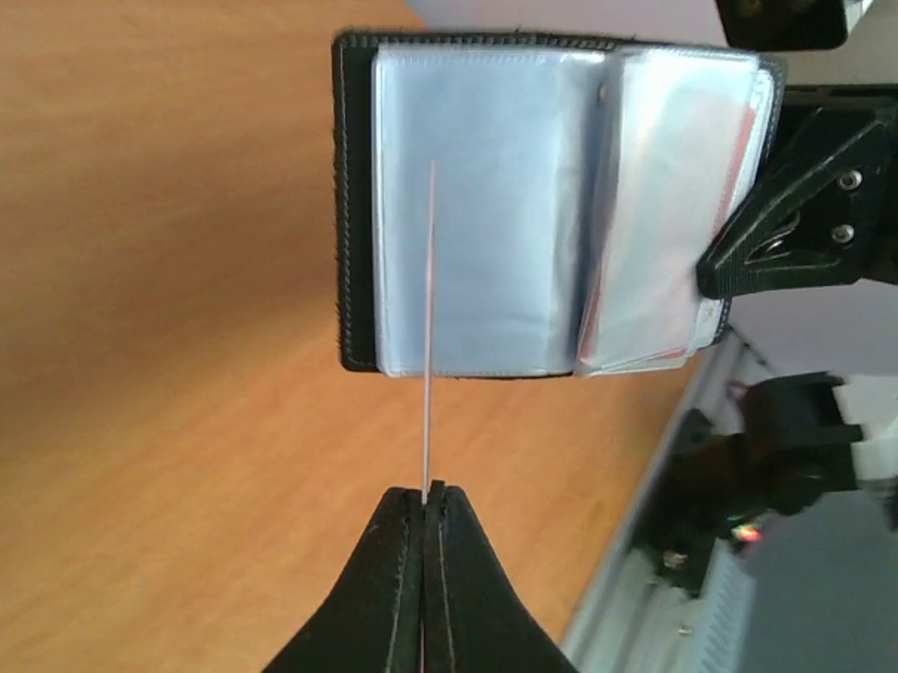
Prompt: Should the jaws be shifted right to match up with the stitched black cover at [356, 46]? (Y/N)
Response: N

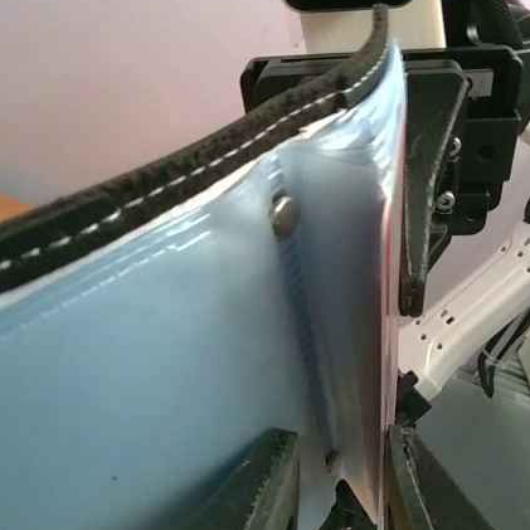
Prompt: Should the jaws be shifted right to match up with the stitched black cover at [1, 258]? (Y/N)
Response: N

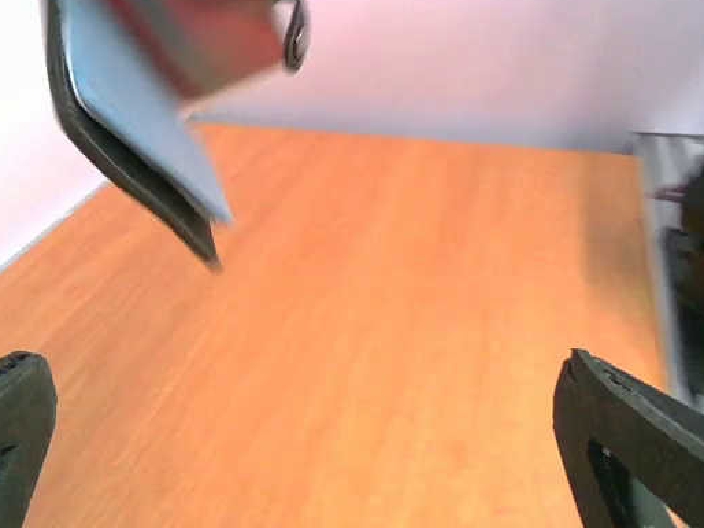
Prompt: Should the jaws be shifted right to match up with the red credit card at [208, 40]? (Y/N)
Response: N

